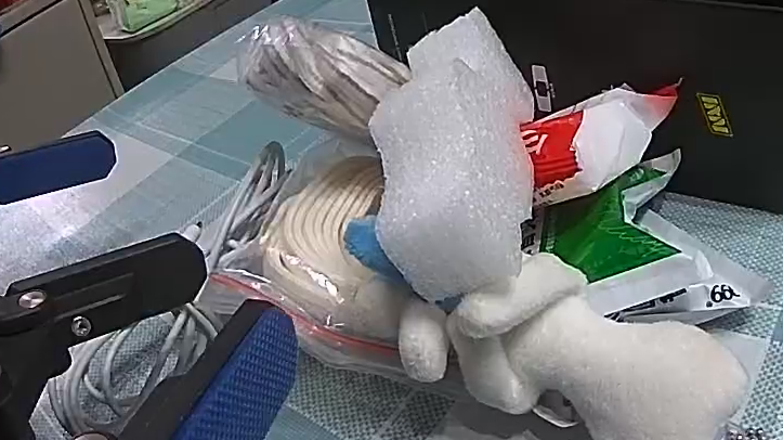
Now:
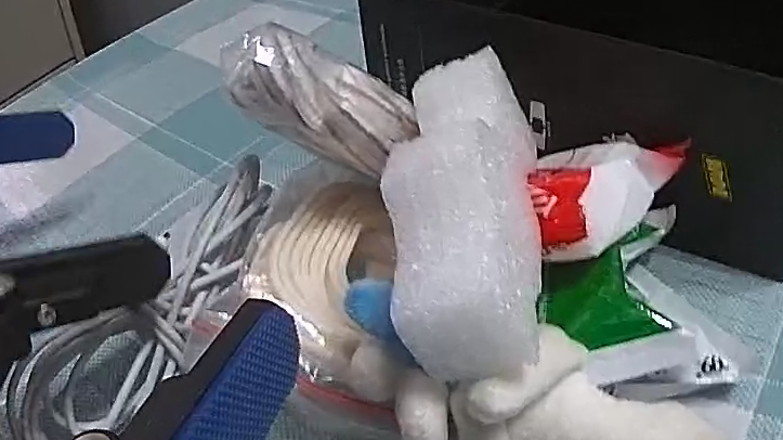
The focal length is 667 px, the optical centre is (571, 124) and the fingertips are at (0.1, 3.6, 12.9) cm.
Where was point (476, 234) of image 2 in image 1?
[453, 155]
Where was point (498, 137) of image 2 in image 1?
[482, 79]
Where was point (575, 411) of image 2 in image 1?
[574, 334]
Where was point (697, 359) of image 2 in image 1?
[704, 285]
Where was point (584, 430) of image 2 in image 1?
[583, 353]
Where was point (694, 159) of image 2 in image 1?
[688, 98]
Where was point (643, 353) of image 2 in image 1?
[647, 281]
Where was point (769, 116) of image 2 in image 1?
[753, 44]
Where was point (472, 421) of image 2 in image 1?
[466, 340]
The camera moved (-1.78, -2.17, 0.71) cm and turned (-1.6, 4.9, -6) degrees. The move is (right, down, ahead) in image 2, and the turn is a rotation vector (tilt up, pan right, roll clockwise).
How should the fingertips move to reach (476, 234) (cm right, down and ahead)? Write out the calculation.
In image 1: (453, 155)
Lens distortion: small
With the camera's turn undone = (453, 155) rotated by (1.6, -4.9, 6) degrees = (392, 121)
Shift in y = 121 - 234 = -113 px
Pixels from centre = 121 - 124 = -3 px
Depth = (focal length * move down - pixels from centre * move ahead) / shift = (667 * (-2.17) - (-3) * 0.71) / (-113) = (-1447.39 - (-2.13)) / (-113) = -1445.26 / (-113) = 12.8 cm
Right of the camera = (x - centre x) * depth / focal length = (476 - 571) * 12.8 / 667 = -1.8 cm
Down from the camera = (y - centre y) * depth / focal length = (234 - 124) * 12.8 / 667 = 2.1 cm
From the fingertips = (right, down, depth) - fingertips = (-1.8, 2.1, 12.8) - (0.1, 3.6, 12.9) = (-1.9, -1.5, -0.1) cm
Between the fingers? maybe
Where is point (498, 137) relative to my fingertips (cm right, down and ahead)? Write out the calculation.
In image 1: (482, 79)
Lens distortion: small
With the camera's turn undone = (482, 79) rotated by (1.6, -4.9, 6) degrees = (429, 47)
Shift in y = 47 - 137 = -90 px
Pixels from centre = 47 - 124 = -77 px
Depth = (focal length * move down - pixels from centre * move ahead) / shift = (667 * (-2.17) - (-77) * 0.71) / (-90) = (-1447.39 - (-54.67)) / (-90) = -1392.72 / (-90) = 15.5 cm
Right of the camera = (x - centre x) * depth / focal length = (498 - 571) * 15.5 / 667 = -1.7 cm
Down from the camera = (y - centre y) * depth / focal length = (137 - 124) * 15.5 / 667 = 0.3 cm
From the fingertips = (right, down, depth) - fingertips = (-1.7, 0.3, 15.5) - (0.1, 3.6, 12.9) = (-1.8, -3.3, 2.6) cm
Between the fingers? no
